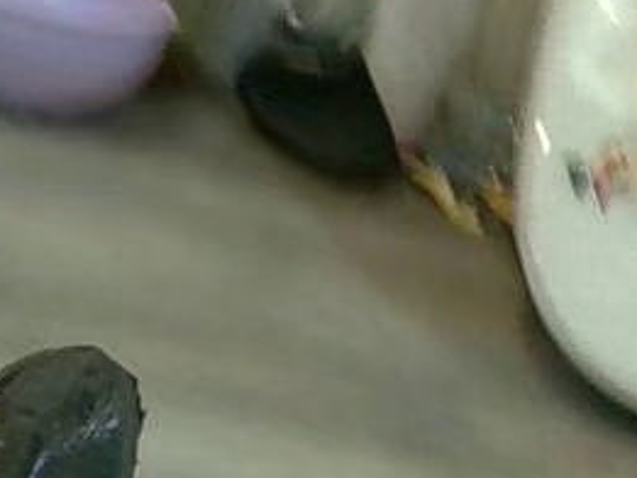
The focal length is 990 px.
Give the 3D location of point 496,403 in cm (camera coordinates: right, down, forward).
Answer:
(7.4, 6.8, 39.9)

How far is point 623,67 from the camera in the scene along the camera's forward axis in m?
0.44

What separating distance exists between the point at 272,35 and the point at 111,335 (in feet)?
1.04

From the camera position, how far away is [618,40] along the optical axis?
1.453ft

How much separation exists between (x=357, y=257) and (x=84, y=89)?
16.2cm

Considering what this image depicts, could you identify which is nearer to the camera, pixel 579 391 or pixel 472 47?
pixel 579 391

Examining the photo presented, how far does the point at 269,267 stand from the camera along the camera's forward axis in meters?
0.45

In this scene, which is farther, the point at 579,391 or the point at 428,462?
the point at 579,391

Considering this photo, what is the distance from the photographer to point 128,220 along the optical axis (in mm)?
448

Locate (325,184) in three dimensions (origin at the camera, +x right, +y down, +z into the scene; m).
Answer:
(0.004, -0.031, 0.570)

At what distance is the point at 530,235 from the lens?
16.19 inches

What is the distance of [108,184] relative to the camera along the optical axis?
1.566ft

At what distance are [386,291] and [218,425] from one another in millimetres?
158

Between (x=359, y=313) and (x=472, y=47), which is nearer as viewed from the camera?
(x=359, y=313)

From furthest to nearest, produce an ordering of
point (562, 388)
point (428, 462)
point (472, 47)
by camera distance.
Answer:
point (472, 47)
point (562, 388)
point (428, 462)

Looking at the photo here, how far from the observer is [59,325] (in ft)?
1.16

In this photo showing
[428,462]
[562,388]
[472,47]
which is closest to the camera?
[428,462]

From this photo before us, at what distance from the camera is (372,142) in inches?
22.83

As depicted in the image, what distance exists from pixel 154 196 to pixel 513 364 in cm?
18.9

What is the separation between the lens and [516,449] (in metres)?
0.37

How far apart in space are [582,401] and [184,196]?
21.6 centimetres

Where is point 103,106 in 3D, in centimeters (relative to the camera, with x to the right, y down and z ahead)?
(-11.4, -7.0, 53.8)

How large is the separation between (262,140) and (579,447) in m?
0.30
